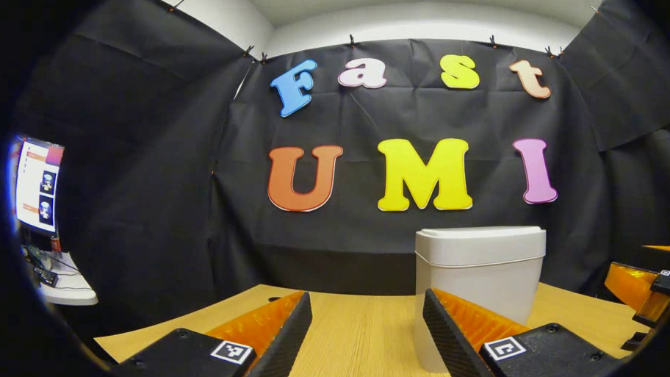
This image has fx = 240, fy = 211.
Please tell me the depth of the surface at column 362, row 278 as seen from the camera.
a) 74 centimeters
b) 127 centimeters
a) 74 centimeters
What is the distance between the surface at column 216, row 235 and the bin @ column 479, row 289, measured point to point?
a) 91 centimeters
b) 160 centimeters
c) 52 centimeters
a) 91 centimeters
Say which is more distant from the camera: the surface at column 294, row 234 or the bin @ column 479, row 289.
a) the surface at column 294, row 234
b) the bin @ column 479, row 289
a) the surface at column 294, row 234
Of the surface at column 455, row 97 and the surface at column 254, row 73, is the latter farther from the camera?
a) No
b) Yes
b) Yes
